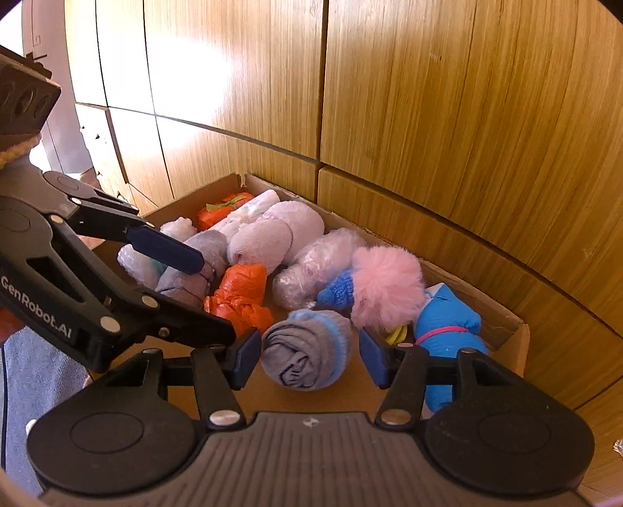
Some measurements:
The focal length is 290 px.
Okay, point (240, 167) versus point (304, 92): which one's closer to the camera?
Point (304, 92).
Okay, point (78, 209) versus point (254, 54): which one's closer to the camera?
Point (78, 209).
Okay, point (247, 272) versus point (419, 380): which one's closer to the camera?
Point (419, 380).
What depth does the camera see point (295, 80) at, in inches?
About 7.7 in.
Point (240, 167) and point (419, 380): distance, in inches?
About 11.3 in.
